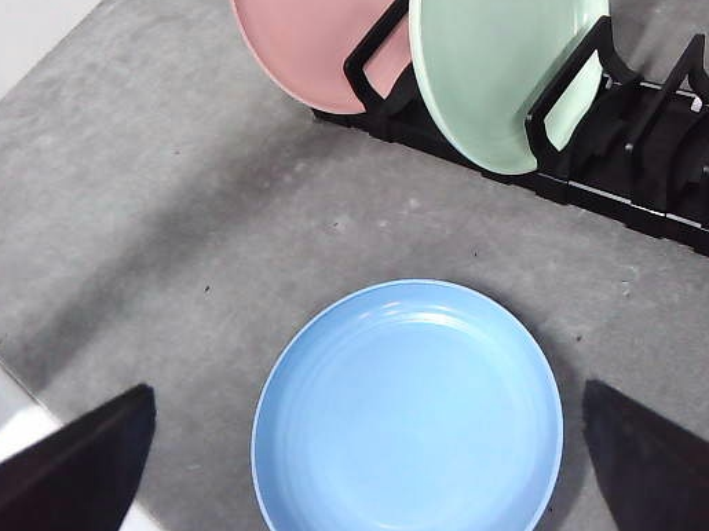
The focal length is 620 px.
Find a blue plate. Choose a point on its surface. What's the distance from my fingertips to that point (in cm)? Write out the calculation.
Where the fingertips would meet: pixel (373, 402), depth: about 12.3 cm
Blue plate: pixel (408, 438), depth: about 39.6 cm
Ahead = object depth - fingertip depth = 39.6 - 12.3 = 27.3 cm
Right of the fingertips: about 2.4 cm
Down from the fingertips: about 8.8 cm
Total distance = sqrt(ahead^2 + right^2 + down^2) = sqrt(27.3^2 + 2.4^2 + 8.8^2) = 28.8 cm
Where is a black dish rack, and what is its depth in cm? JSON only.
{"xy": [705, 174], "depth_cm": 35.5}
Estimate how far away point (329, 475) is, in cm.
39.8
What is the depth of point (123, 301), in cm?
54.7
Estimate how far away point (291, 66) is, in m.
0.510
